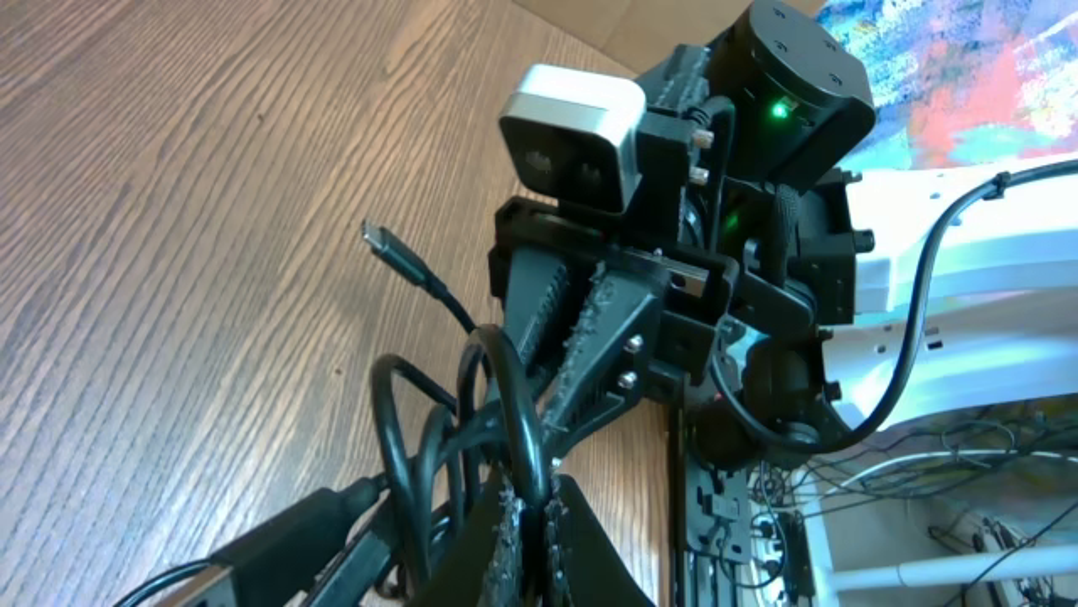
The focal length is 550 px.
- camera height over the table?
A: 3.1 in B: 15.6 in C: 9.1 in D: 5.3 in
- B
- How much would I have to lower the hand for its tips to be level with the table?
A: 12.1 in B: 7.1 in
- A
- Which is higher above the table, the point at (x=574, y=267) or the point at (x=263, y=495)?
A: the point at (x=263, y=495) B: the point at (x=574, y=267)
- B
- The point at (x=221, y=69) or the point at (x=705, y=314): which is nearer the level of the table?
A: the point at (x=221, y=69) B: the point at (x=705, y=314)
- A
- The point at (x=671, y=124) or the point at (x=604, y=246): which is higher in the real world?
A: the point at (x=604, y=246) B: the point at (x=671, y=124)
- B
